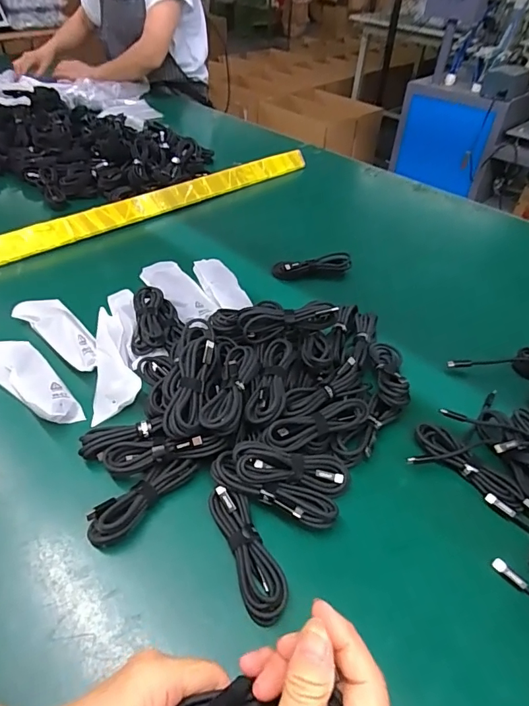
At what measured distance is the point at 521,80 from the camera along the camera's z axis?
198.6cm

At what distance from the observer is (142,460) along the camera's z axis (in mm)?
406

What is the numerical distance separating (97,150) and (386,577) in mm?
879

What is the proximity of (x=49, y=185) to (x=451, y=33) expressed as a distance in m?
2.274

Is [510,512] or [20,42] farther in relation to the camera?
[20,42]

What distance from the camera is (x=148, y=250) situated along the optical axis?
2.455 ft

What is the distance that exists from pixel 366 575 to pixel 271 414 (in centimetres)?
15.7

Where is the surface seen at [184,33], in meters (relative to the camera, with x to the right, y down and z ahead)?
(-0.244, -0.970, 1.344)

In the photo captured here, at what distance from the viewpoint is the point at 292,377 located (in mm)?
480

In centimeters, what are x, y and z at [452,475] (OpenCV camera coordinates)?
(18.2, 11.9, 42.9)

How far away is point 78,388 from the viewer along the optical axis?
19.60 inches

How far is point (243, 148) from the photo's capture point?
1025mm

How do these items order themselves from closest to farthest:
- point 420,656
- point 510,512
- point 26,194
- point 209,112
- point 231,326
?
1. point 420,656
2. point 510,512
3. point 231,326
4. point 26,194
5. point 209,112

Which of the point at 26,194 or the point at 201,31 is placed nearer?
the point at 26,194

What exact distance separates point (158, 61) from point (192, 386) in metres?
1.376

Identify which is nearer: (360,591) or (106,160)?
(360,591)

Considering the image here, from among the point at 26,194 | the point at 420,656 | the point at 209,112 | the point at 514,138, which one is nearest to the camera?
the point at 420,656

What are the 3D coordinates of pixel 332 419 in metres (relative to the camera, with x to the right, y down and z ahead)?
(0.067, 0.066, 0.434)

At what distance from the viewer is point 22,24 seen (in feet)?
5.295

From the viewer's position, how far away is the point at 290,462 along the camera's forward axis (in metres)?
0.398

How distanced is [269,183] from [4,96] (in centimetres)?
69.9

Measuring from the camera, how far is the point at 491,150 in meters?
2.072

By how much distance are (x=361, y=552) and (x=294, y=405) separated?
145 mm
